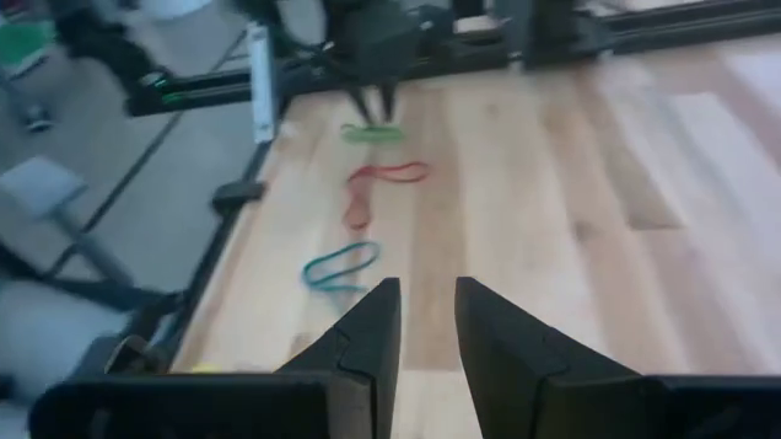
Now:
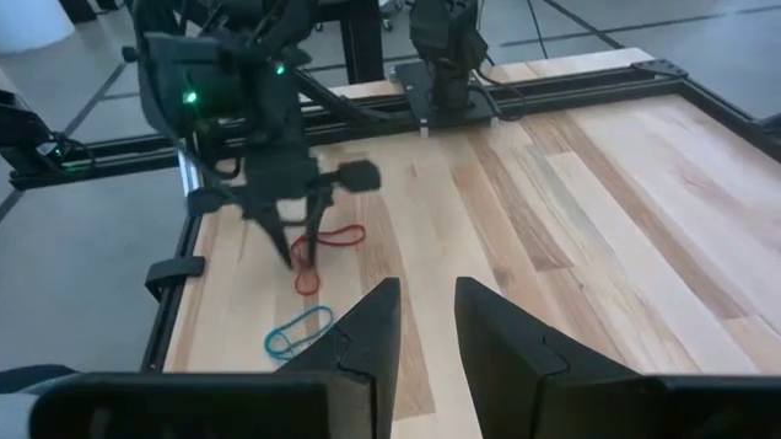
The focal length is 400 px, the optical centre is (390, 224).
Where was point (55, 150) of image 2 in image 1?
[160, 81]
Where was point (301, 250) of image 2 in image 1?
[357, 183]
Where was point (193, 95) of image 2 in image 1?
moved
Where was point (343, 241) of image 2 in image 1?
[403, 178]
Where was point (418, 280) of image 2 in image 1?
[478, 226]
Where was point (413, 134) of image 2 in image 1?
[504, 70]
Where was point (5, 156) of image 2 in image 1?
[119, 83]
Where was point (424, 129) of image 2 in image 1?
[517, 64]
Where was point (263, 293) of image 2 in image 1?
[313, 222]
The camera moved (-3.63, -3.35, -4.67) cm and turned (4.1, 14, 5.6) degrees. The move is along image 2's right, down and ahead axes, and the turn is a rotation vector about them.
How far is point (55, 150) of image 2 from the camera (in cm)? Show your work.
Same point in image 1: (160, 81)
Lens distortion: small
Without the rotation = (160, 81) rotated by (-4.1, -14, -5.6) degrees = (-2, 119)
Parallax in x = -2 - 55 = -57 px
Pixels from centre = -2 - 390 = -392 px
Depth = (focal length * move right - pixels from centre * move ahead) / parallax = (400 * (-3.63) - (-392) * (-4.67)) / (-57) = (-1452 - 1830.64) / (-57) = -3282.64 / (-57) = 57.6 cm
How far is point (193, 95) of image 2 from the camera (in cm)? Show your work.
Same point in image 1: it moved, so can't triangulate
Estimated depth ~ 31.1 cm
